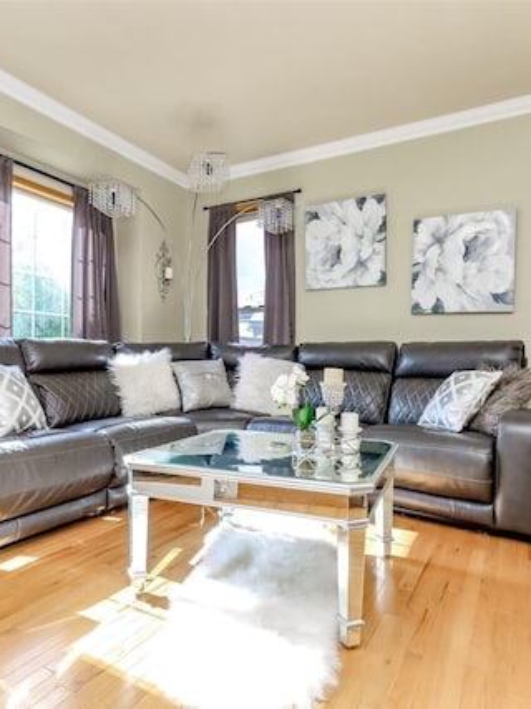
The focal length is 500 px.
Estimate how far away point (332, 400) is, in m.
2.12
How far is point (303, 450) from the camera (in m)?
2.07
